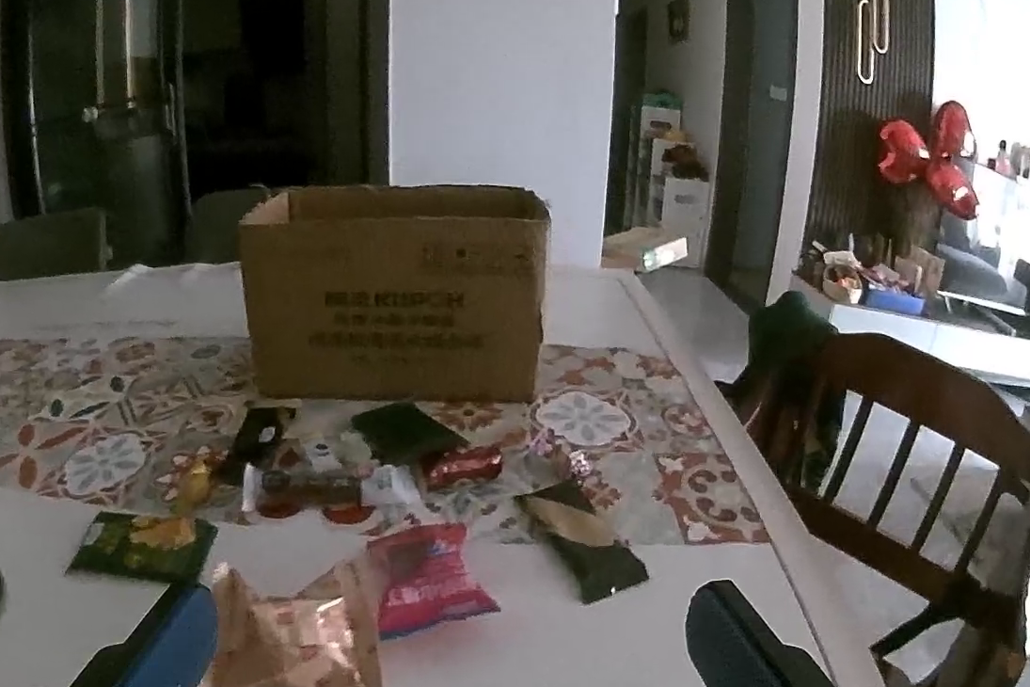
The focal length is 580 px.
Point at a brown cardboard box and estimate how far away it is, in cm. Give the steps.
Position in the image: (398, 292)
Endpoints: (243, 292), (543, 294)
Apparent size = √((543 - 243)² + (294 - 292)²) = 300 px
Actual size ≈ 22.8 cm
Distance from the camera = focal length · actual size / apparent size = 580 · 22.8 / 300 = 44.1 cm
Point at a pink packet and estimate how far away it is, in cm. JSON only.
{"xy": [431, 579], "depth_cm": 27.5}
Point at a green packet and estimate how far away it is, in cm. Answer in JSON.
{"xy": [144, 546], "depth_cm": 29.9}
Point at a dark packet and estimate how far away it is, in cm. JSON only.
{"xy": [586, 546], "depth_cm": 31.0}
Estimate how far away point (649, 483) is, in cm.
37.8
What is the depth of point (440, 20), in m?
1.268
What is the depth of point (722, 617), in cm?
9.0
